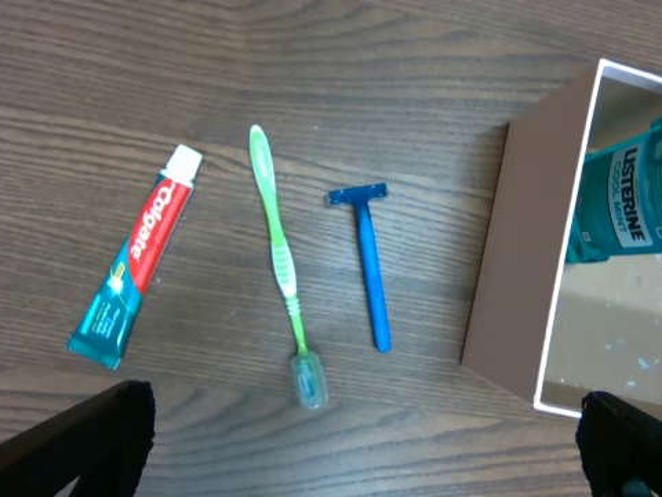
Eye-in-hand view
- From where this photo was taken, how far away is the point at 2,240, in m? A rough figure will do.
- ~0.29 m
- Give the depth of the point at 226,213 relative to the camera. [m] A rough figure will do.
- ~0.31 m
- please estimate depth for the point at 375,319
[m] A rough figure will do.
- ~0.30 m
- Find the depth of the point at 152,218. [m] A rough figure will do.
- ~0.28 m
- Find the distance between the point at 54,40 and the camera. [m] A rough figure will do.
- ~0.30 m
